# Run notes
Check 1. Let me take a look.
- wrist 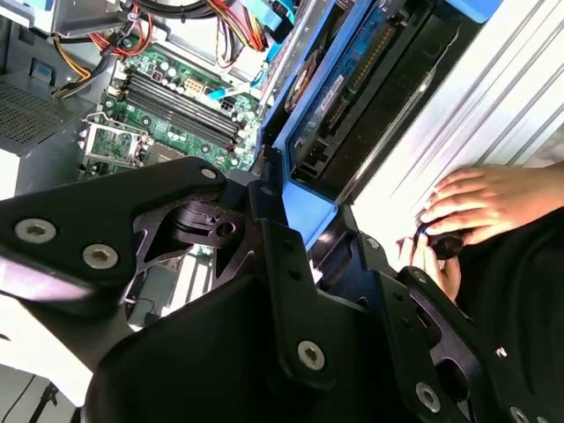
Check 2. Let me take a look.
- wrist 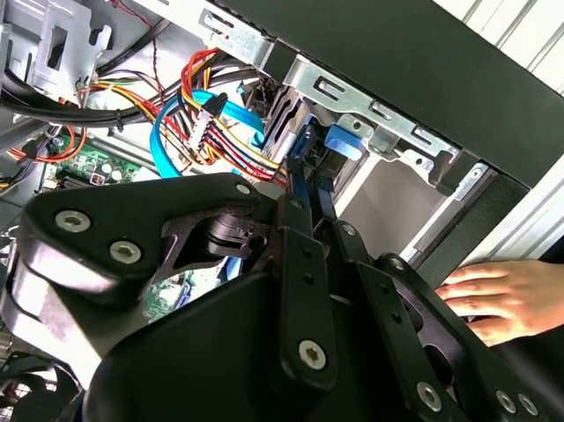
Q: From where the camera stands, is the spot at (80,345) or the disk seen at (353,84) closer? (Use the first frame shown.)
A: The spot at (80,345).
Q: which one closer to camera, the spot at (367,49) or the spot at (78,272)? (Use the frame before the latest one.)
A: The spot at (78,272).
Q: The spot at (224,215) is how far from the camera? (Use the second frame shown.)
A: 0.11 m.
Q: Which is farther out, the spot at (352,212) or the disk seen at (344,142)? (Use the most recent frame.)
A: The spot at (352,212).
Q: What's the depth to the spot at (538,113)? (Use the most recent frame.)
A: 0.14 m.
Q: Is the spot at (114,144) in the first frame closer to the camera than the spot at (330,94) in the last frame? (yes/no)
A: No.
